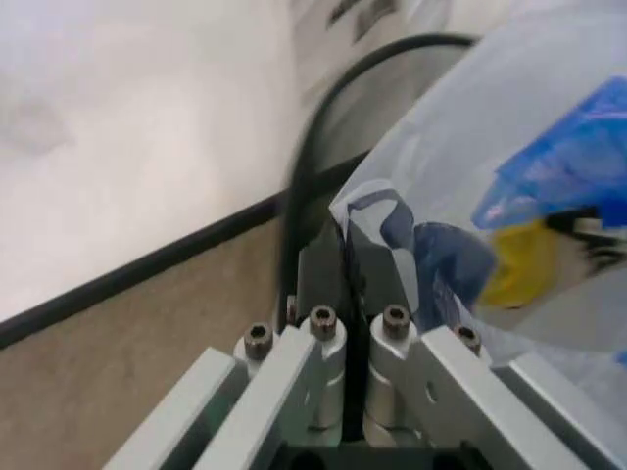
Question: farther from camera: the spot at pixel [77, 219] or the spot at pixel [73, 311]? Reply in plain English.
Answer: It's the spot at pixel [73, 311].

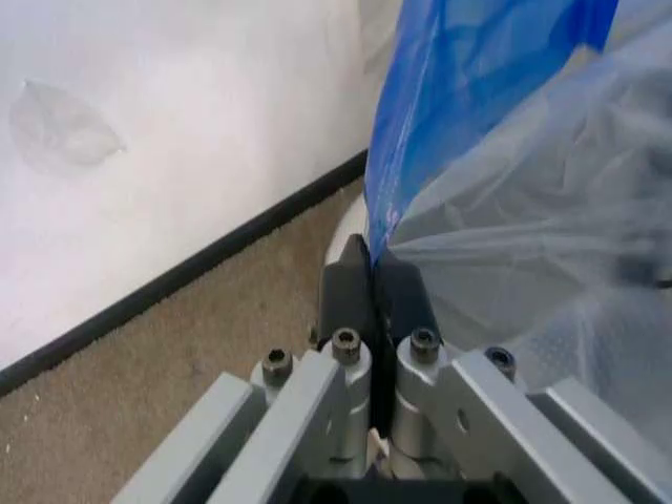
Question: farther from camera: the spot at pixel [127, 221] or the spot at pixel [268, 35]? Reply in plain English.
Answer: It's the spot at pixel [127, 221].

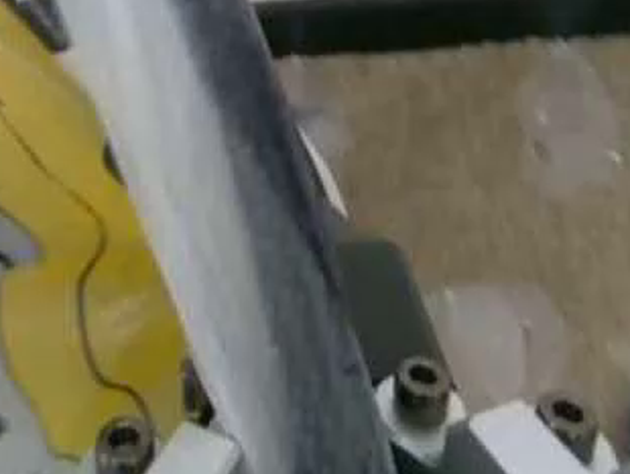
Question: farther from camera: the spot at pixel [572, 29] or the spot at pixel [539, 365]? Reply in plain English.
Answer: It's the spot at pixel [572, 29].

